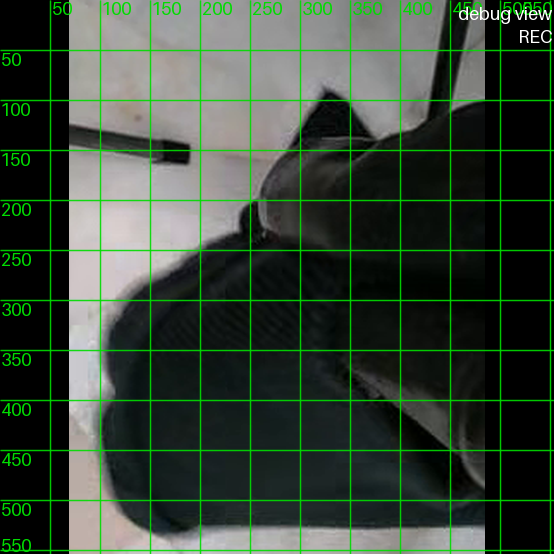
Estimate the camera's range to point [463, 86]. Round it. Approx. 61 centimeters.
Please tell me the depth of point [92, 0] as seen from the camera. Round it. Approx. 65 centimeters.
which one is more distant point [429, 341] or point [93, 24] Point [93, 24].
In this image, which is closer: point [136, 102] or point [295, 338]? Point [295, 338].
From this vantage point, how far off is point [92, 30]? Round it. Approx. 65 centimeters.
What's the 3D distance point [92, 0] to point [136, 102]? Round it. Approx. 11 centimeters.
